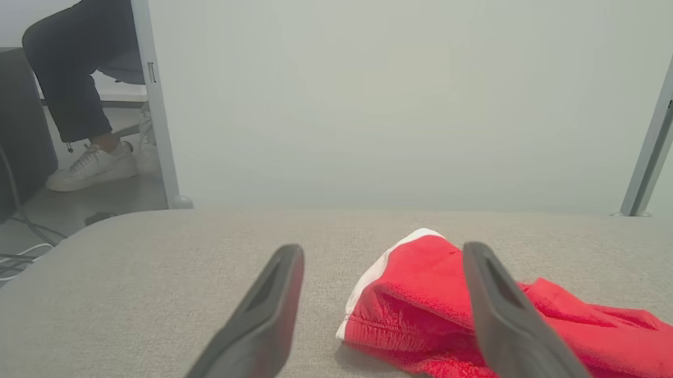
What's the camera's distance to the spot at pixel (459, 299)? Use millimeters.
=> ~238 mm
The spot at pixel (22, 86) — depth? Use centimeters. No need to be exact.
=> ~143 cm
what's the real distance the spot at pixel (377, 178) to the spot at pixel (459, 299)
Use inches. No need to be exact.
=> ~23 in
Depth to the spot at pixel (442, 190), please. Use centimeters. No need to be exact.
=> ~83 cm
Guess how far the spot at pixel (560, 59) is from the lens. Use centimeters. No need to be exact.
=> ~72 cm
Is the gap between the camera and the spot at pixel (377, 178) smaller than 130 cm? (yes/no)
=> yes
